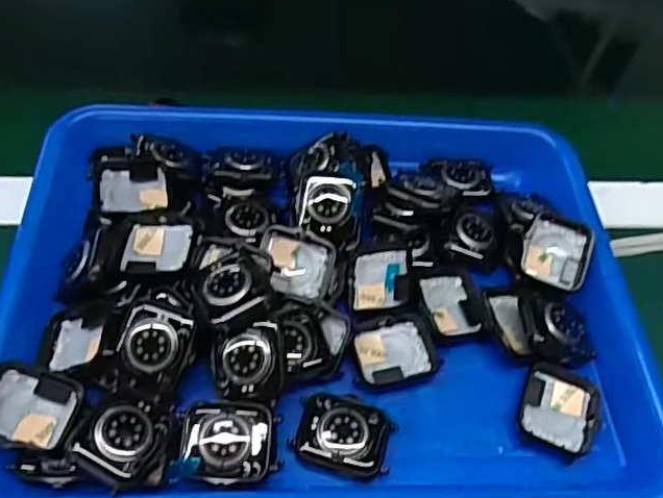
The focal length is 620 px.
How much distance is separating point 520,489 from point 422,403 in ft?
0.197

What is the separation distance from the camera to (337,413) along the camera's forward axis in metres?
0.298

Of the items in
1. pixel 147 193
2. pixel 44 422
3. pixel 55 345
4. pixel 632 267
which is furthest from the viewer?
pixel 632 267

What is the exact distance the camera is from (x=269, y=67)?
1149mm

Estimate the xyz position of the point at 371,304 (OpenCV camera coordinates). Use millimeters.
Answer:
(22, 30, 342)

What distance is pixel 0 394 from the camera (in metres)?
0.276

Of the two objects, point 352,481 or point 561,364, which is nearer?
point 352,481

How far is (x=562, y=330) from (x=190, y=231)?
0.201 m

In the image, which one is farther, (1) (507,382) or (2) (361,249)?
(2) (361,249)

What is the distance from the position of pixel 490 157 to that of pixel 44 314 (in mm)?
291

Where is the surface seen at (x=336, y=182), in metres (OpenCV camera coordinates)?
(0.003, -0.038, 0.360)

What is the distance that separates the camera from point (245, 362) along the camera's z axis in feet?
0.955

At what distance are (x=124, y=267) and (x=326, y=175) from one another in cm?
12.3

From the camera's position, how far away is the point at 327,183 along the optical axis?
360 millimetres

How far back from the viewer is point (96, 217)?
33.6 centimetres

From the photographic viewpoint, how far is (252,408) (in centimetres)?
28.8

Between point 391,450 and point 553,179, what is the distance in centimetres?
20.6

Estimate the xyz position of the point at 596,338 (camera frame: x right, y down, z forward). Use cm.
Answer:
(14.3, 4.8, 34.0)

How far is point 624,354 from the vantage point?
325mm

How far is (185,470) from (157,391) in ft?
0.134

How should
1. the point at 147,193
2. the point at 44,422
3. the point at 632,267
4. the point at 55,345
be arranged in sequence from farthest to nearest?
the point at 632,267 > the point at 147,193 > the point at 55,345 > the point at 44,422

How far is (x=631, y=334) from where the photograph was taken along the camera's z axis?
1.072 feet

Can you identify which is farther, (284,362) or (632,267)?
(632,267)
